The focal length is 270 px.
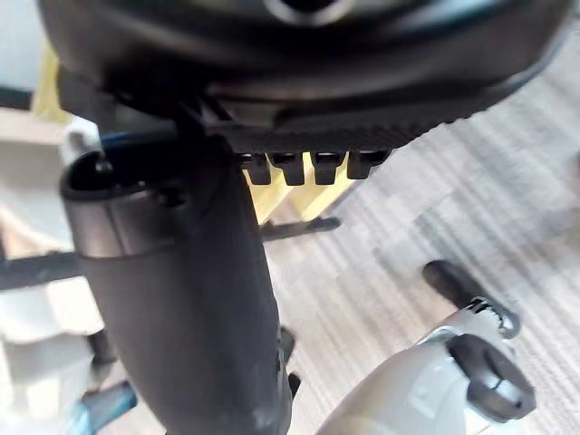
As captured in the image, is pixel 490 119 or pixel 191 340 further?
pixel 490 119

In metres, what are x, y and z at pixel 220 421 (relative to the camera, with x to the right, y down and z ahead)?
(-0.020, 0.055, 0.075)

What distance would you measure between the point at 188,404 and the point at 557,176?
62.8cm

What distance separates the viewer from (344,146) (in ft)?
0.23

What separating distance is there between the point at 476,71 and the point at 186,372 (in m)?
0.09

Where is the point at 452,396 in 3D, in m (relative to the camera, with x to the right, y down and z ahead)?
(0.124, 0.139, 0.213)

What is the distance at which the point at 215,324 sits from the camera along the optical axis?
6.2 centimetres

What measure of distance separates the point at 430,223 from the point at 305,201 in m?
0.27

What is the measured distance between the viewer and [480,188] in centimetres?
52.0

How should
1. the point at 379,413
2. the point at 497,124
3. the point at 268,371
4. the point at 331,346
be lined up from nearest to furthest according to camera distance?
the point at 268,371
the point at 379,413
the point at 497,124
the point at 331,346

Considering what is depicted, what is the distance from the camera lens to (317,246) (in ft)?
2.36

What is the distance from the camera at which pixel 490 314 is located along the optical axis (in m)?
0.48

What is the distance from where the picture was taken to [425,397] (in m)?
0.20

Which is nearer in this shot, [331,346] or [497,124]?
[497,124]

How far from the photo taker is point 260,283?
7.1 cm

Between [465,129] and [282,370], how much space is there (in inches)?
23.26

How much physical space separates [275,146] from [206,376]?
0.193ft

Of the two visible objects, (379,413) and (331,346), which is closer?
(379,413)

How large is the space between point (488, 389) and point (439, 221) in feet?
1.25

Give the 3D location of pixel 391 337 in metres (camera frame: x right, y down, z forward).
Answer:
(0.222, 0.271, 0.631)

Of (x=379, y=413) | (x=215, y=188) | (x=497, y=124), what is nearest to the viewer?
(x=215, y=188)

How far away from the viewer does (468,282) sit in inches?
21.04

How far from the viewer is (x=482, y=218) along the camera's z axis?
522mm
